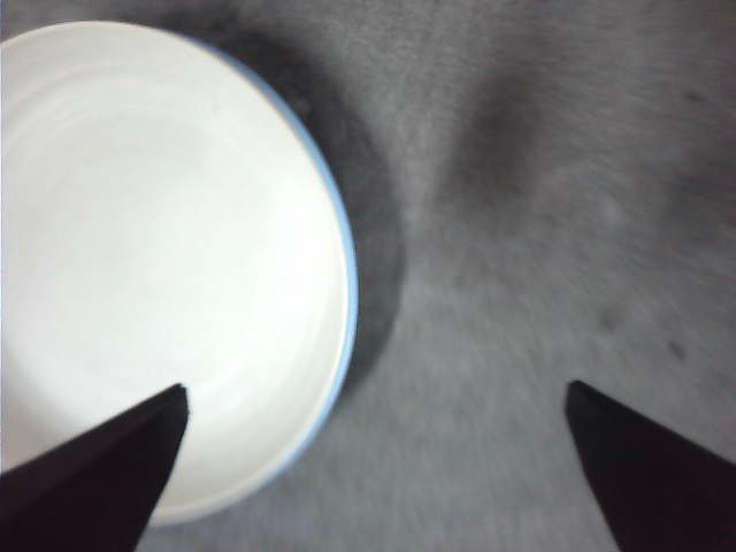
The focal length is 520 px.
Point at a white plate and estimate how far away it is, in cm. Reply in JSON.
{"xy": [148, 252], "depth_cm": 22.5}
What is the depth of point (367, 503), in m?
0.22
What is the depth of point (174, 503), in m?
0.22
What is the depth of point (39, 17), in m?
0.24
